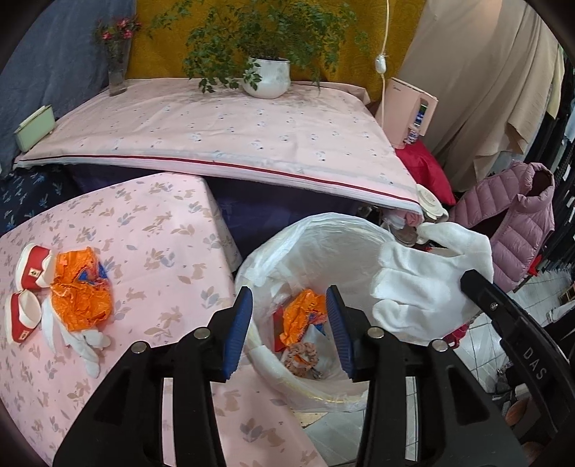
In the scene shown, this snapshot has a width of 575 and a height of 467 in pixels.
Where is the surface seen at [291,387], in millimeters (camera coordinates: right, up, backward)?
(3, -149, -176)

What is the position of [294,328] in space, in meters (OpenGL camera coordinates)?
(0.012, -0.180, -0.393)

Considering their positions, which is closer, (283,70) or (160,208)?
(160,208)

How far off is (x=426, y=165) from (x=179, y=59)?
116.0cm

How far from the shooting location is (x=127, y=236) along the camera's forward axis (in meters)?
0.266

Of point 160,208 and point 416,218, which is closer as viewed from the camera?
point 160,208

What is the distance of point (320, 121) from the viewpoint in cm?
55.1

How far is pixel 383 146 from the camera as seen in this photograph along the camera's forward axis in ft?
1.732

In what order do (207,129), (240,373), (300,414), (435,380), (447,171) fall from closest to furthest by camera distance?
1. (435,380)
2. (240,373)
3. (300,414)
4. (207,129)
5. (447,171)

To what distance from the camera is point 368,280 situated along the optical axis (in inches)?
14.32

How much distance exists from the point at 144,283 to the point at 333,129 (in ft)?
1.780

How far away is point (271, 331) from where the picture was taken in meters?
0.387

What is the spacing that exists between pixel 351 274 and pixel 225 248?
0.244m

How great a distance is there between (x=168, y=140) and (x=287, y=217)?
421 millimetres

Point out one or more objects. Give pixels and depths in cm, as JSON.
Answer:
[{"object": "worktop", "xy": [162, 230], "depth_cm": 28.4}, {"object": "orange wrapper", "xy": [306, 314], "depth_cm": 41.3}, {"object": "beige scrunchie", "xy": [304, 354], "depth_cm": 36.8}, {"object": "lined trash bin", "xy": [323, 230], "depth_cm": 32.8}]

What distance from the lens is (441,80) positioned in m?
0.589

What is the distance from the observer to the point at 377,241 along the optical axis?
0.321m

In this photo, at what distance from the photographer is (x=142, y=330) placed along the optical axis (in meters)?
0.194
